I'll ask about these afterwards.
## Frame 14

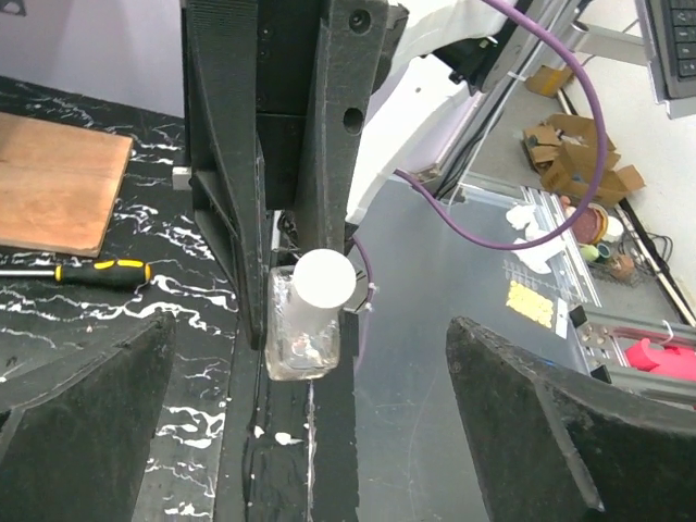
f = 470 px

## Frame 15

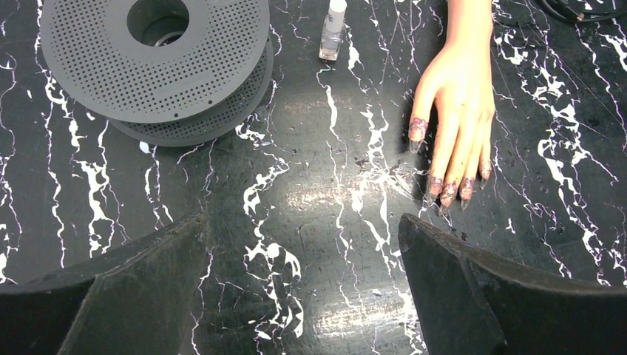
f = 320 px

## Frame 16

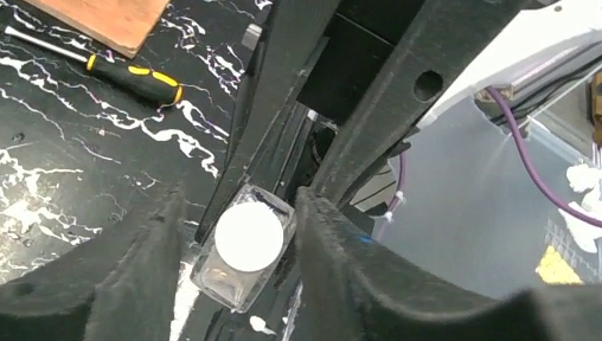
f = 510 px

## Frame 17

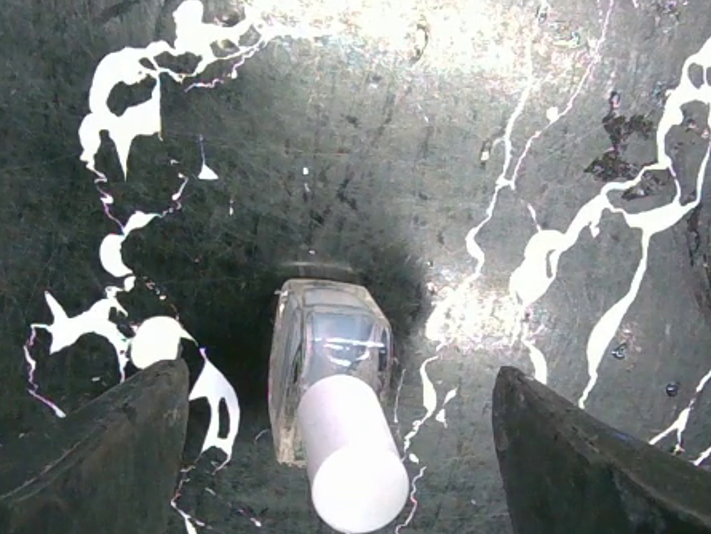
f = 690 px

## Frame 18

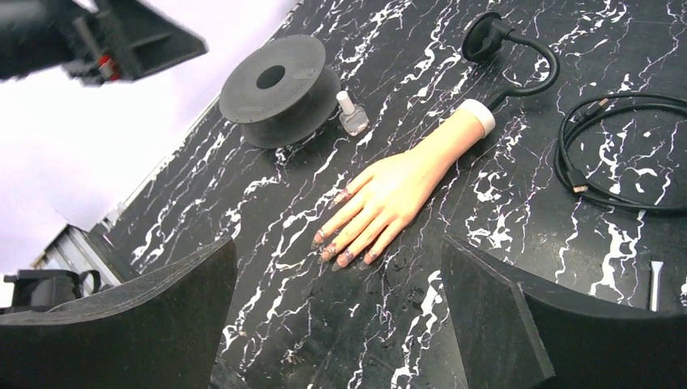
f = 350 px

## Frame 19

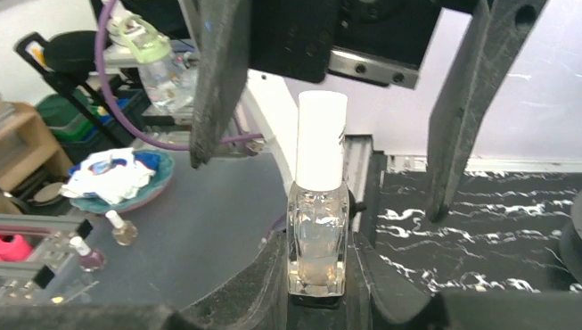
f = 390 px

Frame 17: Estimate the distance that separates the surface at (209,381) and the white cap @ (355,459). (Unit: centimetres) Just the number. 7.3
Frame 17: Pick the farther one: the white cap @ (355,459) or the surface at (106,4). surface at (106,4)
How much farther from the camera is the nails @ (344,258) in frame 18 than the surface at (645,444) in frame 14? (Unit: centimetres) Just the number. 35.1
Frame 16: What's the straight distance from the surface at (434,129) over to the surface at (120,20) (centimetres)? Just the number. 46.6
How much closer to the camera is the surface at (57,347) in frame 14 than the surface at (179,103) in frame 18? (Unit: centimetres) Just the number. 29.2
